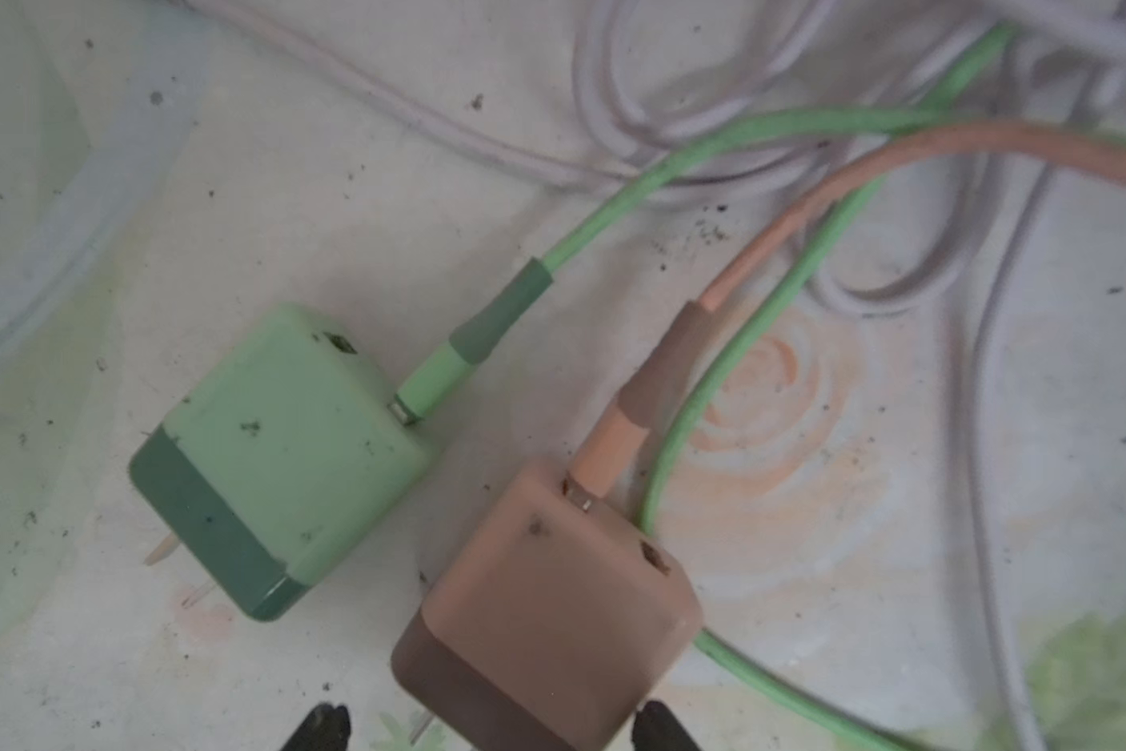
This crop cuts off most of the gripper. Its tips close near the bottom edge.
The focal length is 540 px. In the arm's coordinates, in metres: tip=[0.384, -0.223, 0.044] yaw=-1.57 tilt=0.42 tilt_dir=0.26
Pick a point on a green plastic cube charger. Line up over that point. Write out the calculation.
Green plastic cube charger: at (283, 458)
Going straight down, the gripper lands at: (489, 727)
Error right in the image ≈ -0.038 m
Error up in the image ≈ 0.045 m
Image right, in the arm's axes = (cos(yaw), sin(yaw)) = (cos(-1.57), sin(-1.57)) = (0.001, -1.000)
Image up, in the arm's axes = (-sin(yaw), cos(yaw)) = (1.000, 0.001)
Move = error right × image right + error up × image up = -0.038 × (0.001, -1.000) + 0.045 × (1.000, 0.001) = (0.045, 0.038) m
Target = tip + move = (0.384, -0.223) + (0.045, 0.038) = (0.429, -0.185) m
Length of the move = √(0.045² + 0.038²) = 0.059 m
Lined up already (within 0.02 m)? 0.059 ≥ 0.02, so no
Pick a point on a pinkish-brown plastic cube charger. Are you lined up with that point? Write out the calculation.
Pinkish-brown plastic cube charger: at (547, 626)
Going straight down, the gripper lands at: (489, 727)
Error right in the image ≈ 0.011 m
Error up in the image ≈ 0.018 m
Image right, in the arm's axes = (cos(yaw), sin(yaw)) = (cos(-1.57), sin(-1.57)) = (0.001, -1.000)
Image up, in the arm's axes = (-sin(yaw), cos(yaw)) = (1.000, 0.001)
Move = error right × image right + error up × image up = 0.011 × (0.001, -1.000) + 0.018 × (1.000, 0.001) = (0.018, -0.011) m
Target = tip + move = (0.384, -0.223) + (0.018, -0.011) = (0.402, -0.234) m
Length of the move = √(0.018² + (-0.011)²) = 0.021 m
Lined up (within 0.02 m)? 0.021 ≥ 0.02, so no
